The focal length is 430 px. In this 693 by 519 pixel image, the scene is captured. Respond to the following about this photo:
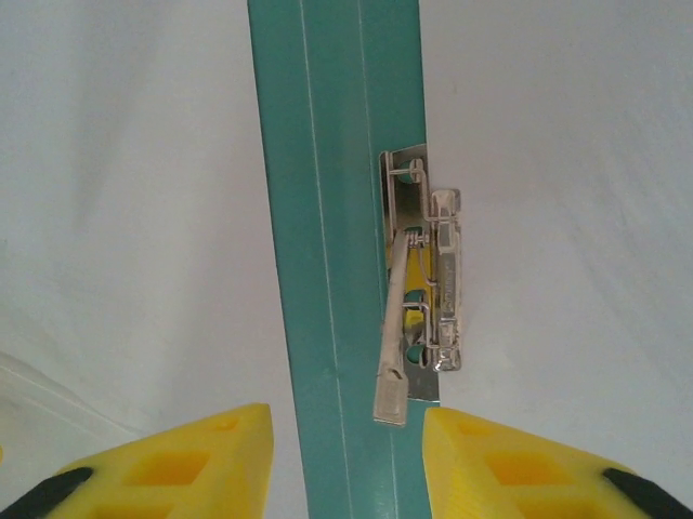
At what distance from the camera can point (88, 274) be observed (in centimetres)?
17.2

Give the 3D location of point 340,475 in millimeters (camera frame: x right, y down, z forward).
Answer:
(-2, 91, 182)

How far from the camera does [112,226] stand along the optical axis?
0.168 meters

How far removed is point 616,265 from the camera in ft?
0.521

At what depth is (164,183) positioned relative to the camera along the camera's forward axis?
0.163 m

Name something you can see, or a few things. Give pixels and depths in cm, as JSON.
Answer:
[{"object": "small metal clip", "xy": [422, 281], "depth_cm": 16.2}]

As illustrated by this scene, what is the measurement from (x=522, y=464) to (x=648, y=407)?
136mm

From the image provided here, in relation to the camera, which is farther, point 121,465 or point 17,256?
point 17,256

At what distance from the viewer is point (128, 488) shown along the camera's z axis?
0.059 meters

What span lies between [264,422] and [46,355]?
147 millimetres

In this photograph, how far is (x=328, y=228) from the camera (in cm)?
16.2

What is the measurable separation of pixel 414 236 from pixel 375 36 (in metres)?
0.072

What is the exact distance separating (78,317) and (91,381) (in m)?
0.029

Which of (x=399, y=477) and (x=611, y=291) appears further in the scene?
(x=399, y=477)

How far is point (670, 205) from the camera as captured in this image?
154 mm

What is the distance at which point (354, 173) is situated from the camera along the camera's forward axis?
0.158 meters

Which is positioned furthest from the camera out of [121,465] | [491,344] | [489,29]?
[491,344]

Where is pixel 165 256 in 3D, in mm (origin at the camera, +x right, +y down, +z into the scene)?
(-72, -3, 169)
